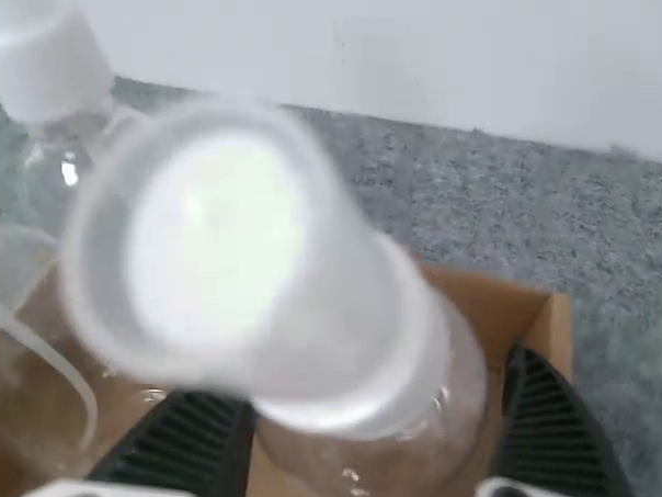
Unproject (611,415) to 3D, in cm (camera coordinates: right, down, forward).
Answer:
(9.8, 5.8, 17.3)

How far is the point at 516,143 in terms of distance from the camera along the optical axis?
10.50 inches

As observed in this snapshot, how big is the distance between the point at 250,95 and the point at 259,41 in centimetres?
4.0

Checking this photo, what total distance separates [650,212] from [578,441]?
189mm

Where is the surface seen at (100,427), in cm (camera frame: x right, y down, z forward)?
(-8.5, 6.6, 18.5)

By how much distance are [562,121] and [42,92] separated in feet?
0.812

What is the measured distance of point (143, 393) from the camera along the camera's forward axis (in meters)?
0.193

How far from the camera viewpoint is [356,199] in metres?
0.244

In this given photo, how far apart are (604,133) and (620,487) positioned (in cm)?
23.0

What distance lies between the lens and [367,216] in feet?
0.767

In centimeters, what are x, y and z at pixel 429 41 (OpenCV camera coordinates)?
(5.2, -10.9, 26.1)

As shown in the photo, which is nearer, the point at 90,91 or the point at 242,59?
the point at 90,91

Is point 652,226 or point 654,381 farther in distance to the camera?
point 652,226

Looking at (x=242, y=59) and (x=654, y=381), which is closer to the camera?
(x=654, y=381)

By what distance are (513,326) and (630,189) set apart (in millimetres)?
133

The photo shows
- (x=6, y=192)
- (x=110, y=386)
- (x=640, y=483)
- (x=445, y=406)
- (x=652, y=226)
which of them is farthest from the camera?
(x=6, y=192)

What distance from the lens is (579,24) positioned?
9.32 inches

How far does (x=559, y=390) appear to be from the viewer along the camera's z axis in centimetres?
10.0

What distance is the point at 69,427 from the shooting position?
0.182m

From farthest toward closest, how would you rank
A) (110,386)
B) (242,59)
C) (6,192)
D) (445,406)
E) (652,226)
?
(242,59)
(6,192)
(652,226)
(110,386)
(445,406)

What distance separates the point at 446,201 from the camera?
24.0 centimetres

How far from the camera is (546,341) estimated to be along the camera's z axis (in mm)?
136

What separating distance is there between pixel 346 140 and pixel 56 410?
18.7cm
